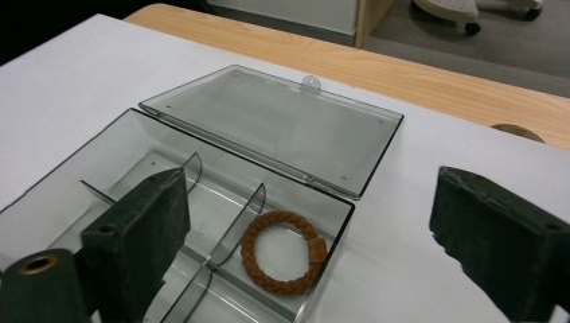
1. Of the spot at pixel column 371, row 30 and the spot at pixel column 89, row 63, which one is farther from the camera?
The spot at pixel column 371, row 30
2. depth of the lid at column 276, row 127
Write "n/a" for anything that's not in the picture.
10.0 inches
